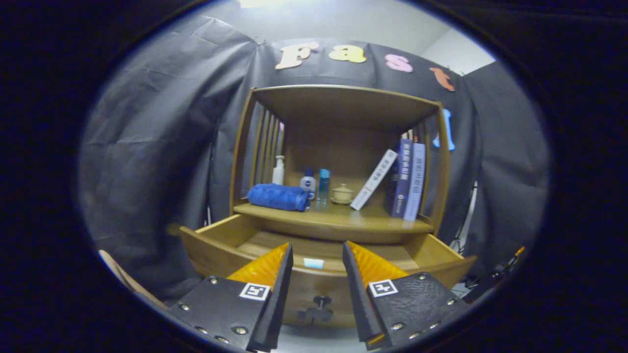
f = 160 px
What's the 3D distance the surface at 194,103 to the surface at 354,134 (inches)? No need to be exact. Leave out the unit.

32

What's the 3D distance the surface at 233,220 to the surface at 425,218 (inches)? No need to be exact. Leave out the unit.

21

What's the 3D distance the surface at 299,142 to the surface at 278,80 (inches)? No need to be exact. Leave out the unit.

21

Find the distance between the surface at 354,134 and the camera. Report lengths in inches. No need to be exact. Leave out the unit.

27

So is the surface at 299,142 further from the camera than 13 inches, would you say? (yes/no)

yes

